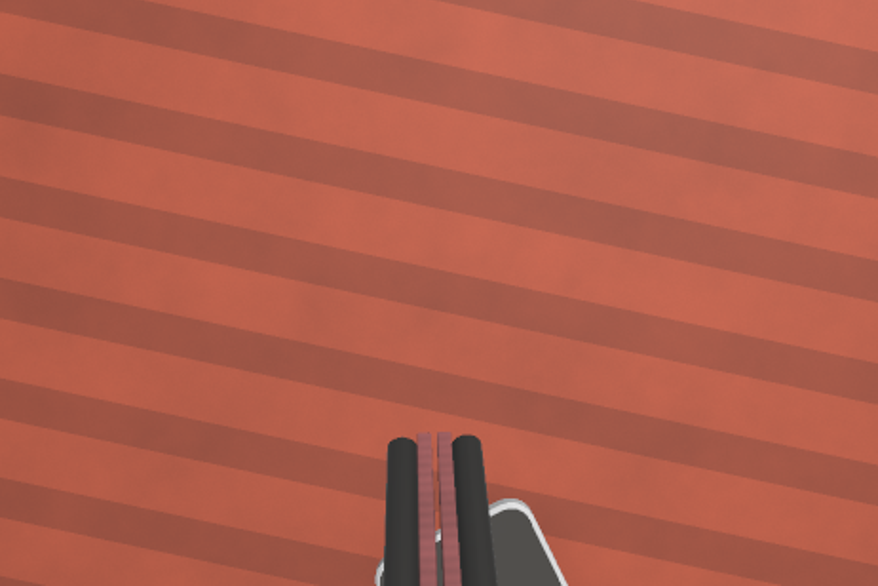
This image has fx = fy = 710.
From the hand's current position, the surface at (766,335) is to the right.
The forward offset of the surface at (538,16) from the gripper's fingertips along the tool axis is 9.3 in.
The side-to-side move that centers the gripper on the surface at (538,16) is 2.1 in to the right.
